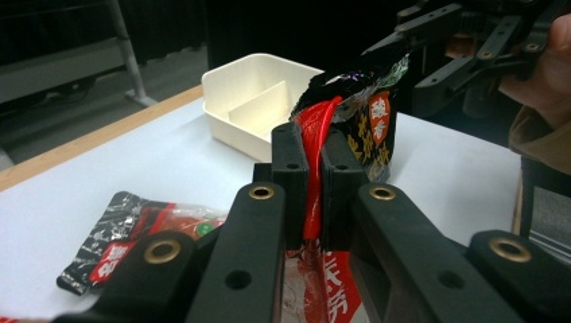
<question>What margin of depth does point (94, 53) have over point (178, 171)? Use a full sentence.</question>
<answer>Compared with point (178, 171), point (94, 53) is farther from the lens by 117.9 cm.</answer>
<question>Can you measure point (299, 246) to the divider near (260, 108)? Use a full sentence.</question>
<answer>Between point (299, 246) and the divider near (260, 108), the distance is 36.8 cm.</answer>
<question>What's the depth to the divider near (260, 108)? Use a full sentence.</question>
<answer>Seen from the camera, the divider near (260, 108) lies at a depth of 44.2 cm.</answer>
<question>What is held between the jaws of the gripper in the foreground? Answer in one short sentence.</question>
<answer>The gripper is holding a shiny red part of a plastic packet.</answer>
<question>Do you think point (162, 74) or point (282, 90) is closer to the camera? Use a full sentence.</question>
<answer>Between point (282, 90) and point (162, 74), the nearer to the camera turns out to be point (282, 90).</answer>
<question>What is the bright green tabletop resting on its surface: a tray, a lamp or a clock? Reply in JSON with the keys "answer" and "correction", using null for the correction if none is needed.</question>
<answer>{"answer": "a tray", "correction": "The tabletop is white, not bright green."}</answer>
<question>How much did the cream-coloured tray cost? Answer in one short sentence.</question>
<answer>The photo can't show what the tray cost, so I can't tell.</answer>
